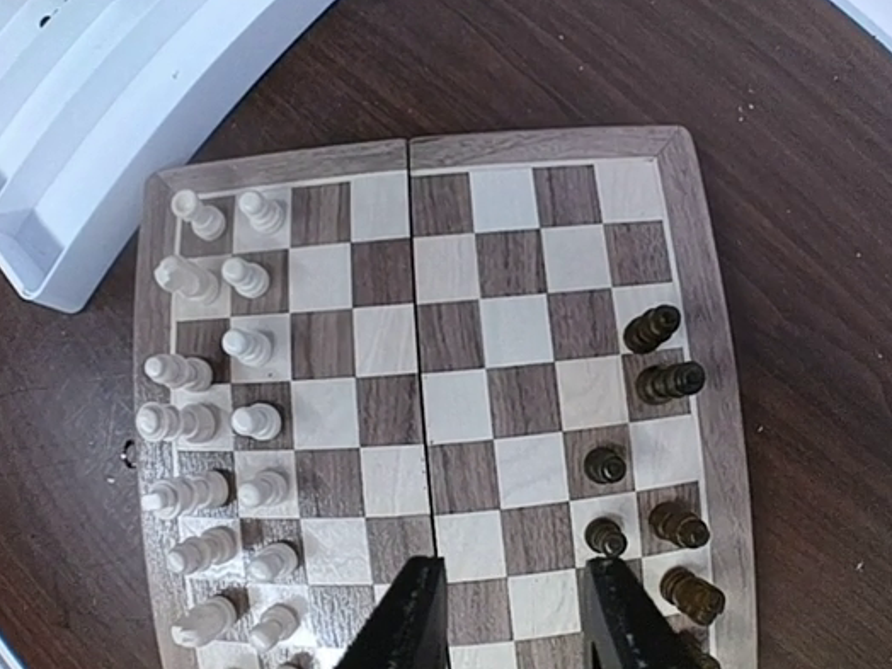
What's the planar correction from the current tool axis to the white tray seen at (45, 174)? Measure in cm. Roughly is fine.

28 centimetres left and 4 centimetres up

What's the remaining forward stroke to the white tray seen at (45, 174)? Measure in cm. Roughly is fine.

approximately 21 centimetres

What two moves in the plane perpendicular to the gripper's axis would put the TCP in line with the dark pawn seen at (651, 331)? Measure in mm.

55 millimetres right and 21 millimetres down

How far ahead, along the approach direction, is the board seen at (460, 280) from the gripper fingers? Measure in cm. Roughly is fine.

approximately 17 centimetres

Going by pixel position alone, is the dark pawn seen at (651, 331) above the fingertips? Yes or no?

yes

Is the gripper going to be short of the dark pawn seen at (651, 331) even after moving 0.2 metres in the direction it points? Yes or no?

no

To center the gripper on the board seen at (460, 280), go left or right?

left

